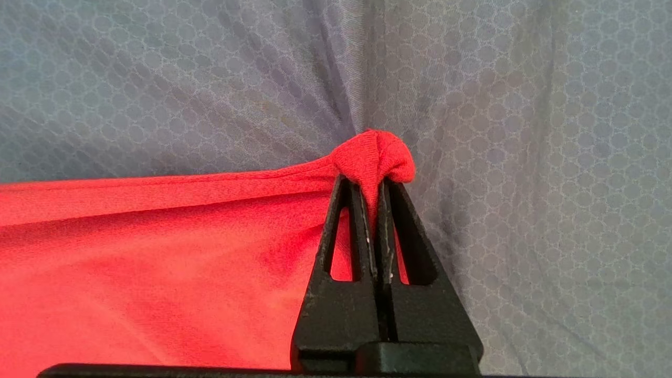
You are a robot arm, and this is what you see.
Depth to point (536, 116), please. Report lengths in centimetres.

It's about 14.5 centimetres away.

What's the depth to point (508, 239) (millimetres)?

I'd say 149 millimetres.

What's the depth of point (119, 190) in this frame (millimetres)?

Depth: 136 millimetres.

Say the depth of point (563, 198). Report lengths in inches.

5.9 inches, roughly.

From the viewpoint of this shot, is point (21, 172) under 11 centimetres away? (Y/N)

N

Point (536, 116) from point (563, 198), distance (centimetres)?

It comes to 3.9 centimetres.

